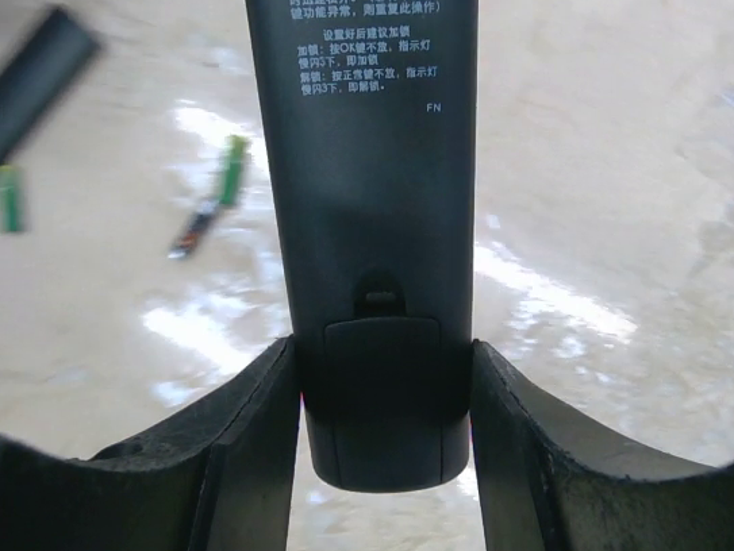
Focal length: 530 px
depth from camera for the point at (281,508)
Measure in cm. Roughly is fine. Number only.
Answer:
11
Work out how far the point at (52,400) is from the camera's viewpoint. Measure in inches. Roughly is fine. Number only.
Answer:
14
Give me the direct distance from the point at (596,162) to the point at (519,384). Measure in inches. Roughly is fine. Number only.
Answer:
10
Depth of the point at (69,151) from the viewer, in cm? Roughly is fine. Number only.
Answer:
35
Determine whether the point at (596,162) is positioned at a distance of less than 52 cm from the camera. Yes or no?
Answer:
Yes
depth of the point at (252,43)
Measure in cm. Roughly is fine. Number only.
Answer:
11
